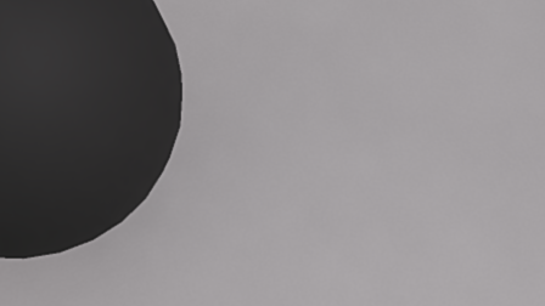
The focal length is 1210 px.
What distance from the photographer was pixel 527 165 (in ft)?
0.964

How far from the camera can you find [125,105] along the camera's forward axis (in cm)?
23.3

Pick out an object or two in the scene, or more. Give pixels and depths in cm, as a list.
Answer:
- ball [10, 91]: 22.2 cm

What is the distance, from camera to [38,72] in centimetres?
22.3

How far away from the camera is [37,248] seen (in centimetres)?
24.3
